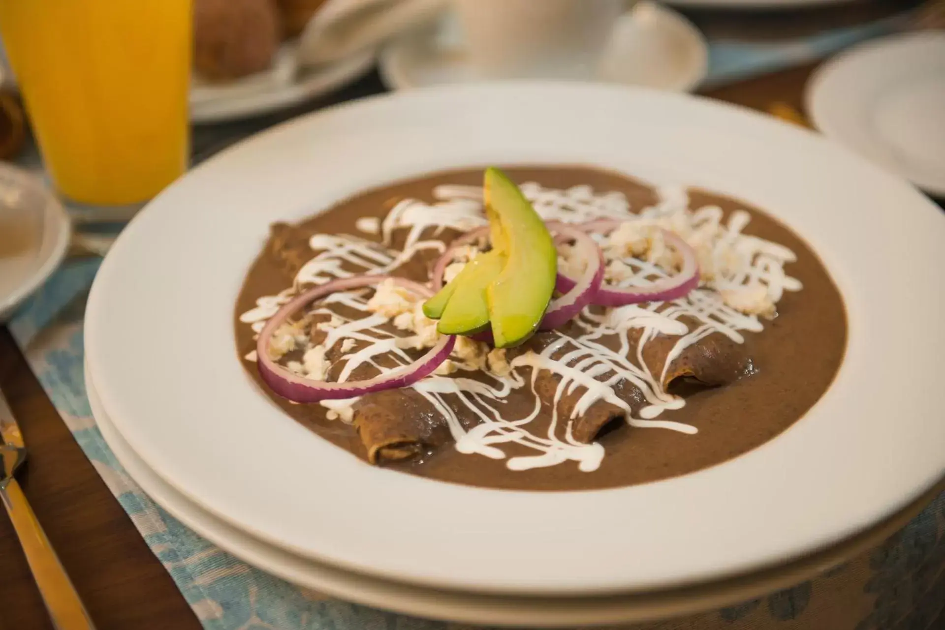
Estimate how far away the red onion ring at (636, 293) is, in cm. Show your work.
Edges: (558, 275), (680, 297)
True size ~ 4.3 cm
Size in pixels = sqrt((680 - 558)**2 + (297 - 275)**2) = 124 px
Focal length ~ 1540 px
Distance = focal length * true size / size in pixels = 1540 * 4.3 / 124 = 53.4 cm
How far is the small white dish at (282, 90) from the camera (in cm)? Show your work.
Edges: (189, 118), (376, 52)
True size ~ 8.9 cm
Size in pixels = sqrt((376 - 189)**2 + (118 - 52)**2) = 198 px
Distance = focal length * true size / size in pixels = 1540 * 8.9 / 198 = 69.2 cm
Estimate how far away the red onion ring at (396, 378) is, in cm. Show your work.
Edges: (261, 378), (456, 336)
True size ~ 6.5 cm
Size in pixels = sqrt((456 - 261)**2 + (378 - 336)**2) = 199 px
Distance = focal length * true size / size in pixels = 1540 * 6.5 / 199 = 50.3 cm
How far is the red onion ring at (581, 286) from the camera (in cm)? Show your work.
Edges: (558, 222), (550, 330)
True size ~ 3.7 cm
Size in pixels = sqrt((558 - 550)**2 + (330 - 222)**2) = 108 px
Distance = focal length * true size / size in pixels = 1540 * 3.7 / 108 = 52.8 cm
